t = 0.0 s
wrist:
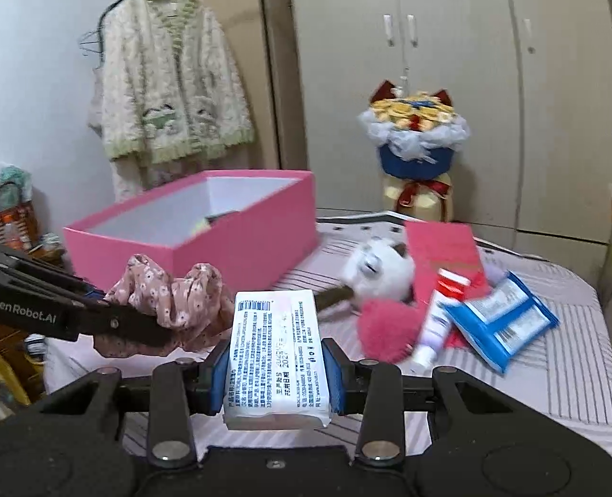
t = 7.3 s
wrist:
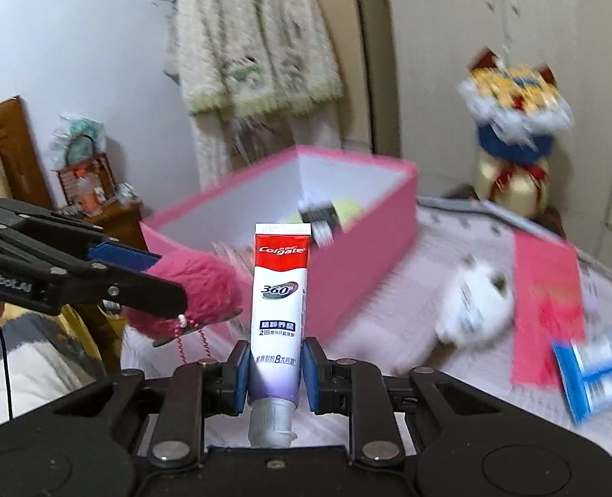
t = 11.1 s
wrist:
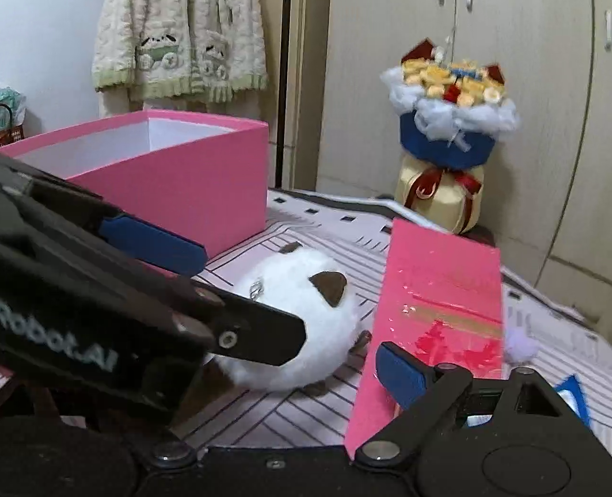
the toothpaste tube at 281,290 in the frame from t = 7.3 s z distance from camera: 15.0 cm
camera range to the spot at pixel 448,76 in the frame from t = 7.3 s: 89.5 cm
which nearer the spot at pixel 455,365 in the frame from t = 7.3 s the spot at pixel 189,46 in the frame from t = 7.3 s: The spot at pixel 455,365 in the frame from t = 7.3 s
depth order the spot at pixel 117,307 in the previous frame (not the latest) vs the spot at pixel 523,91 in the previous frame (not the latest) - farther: The spot at pixel 523,91 in the previous frame (not the latest)
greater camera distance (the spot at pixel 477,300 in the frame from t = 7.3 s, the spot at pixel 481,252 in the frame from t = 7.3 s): The spot at pixel 481,252 in the frame from t = 7.3 s
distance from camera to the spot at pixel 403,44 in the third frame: 77.8 cm
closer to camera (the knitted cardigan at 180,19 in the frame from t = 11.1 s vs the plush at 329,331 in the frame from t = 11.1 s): The plush
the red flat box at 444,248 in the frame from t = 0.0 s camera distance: 40.2 cm
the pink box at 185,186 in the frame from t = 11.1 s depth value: 25.3 cm
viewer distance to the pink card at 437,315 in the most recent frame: 21.0 cm
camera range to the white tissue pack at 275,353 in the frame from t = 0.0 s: 13.3 cm
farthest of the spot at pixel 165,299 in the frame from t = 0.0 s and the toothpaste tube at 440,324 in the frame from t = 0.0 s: The toothpaste tube at 440,324 in the frame from t = 0.0 s
